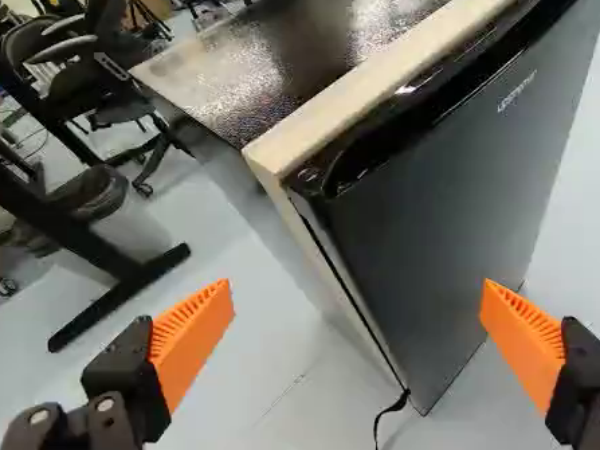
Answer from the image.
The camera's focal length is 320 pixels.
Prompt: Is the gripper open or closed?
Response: It is open.

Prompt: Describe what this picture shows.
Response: A gripper with orange fingers is in front of a dark mini fridge with a pale edge around its top, on a light floor with office chairs and a black desk leg to the left.

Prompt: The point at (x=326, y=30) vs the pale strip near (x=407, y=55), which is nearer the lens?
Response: the pale strip near (x=407, y=55)

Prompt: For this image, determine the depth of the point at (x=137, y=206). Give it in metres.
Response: 1.339 metres

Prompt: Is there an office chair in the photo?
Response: Yes, at the upper left.

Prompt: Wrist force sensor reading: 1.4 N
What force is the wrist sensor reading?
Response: 1.4 N

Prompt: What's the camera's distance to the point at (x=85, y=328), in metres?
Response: 1.334 metres

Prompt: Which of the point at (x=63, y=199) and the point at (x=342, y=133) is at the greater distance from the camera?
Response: the point at (x=63, y=199)

